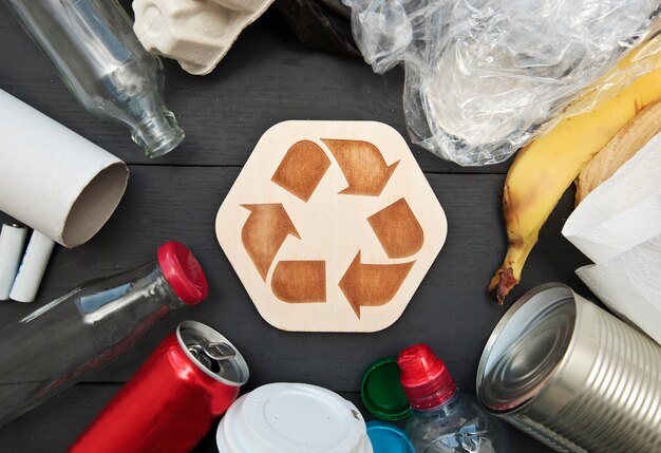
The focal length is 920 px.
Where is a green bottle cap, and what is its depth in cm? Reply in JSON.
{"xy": [384, 391], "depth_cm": 55.3}
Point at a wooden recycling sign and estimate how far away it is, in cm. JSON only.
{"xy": [332, 225], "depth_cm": 54.6}
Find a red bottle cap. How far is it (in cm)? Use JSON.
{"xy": [425, 377], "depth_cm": 50.5}
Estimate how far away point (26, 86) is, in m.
0.539
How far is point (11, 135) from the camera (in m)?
0.502
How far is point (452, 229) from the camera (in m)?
0.552
